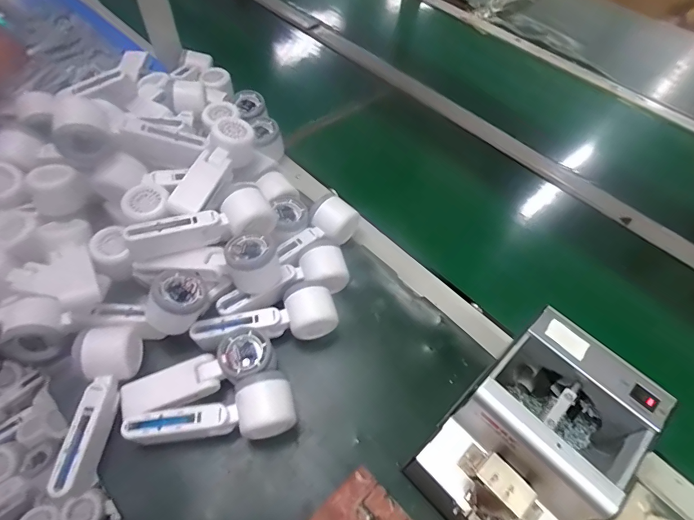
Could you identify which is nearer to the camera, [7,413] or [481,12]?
[7,413]

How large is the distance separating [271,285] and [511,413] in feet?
0.970

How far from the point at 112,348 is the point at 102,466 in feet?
0.388

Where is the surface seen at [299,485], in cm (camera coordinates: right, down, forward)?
(-4.9, 23.2, 42.5)

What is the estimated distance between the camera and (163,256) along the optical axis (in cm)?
48.4

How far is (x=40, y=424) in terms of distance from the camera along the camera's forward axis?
2.160 feet

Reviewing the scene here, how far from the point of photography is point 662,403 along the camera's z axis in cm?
34.0

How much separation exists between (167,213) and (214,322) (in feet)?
0.445

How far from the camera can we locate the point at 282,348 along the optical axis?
501mm

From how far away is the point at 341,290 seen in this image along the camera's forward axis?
0.547m

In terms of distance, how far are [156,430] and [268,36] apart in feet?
6.694

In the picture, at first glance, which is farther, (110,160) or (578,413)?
(110,160)

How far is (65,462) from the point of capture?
1.269 feet

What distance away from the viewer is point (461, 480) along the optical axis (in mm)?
365

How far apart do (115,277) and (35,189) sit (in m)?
0.143

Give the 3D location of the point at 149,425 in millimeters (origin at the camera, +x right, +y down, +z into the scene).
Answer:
(-196, 164, 412)

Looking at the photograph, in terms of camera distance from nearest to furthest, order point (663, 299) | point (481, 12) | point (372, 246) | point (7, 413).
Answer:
point (372, 246) → point (7, 413) → point (663, 299) → point (481, 12)

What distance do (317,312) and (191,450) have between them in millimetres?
195

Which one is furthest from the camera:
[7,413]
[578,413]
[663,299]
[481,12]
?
[481,12]

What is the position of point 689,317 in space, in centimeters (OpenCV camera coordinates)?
(74.2, 12.5, 89.8)

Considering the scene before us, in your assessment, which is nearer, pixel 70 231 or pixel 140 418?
pixel 140 418

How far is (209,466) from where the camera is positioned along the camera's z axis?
1.396ft

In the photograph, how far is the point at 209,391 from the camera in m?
0.449
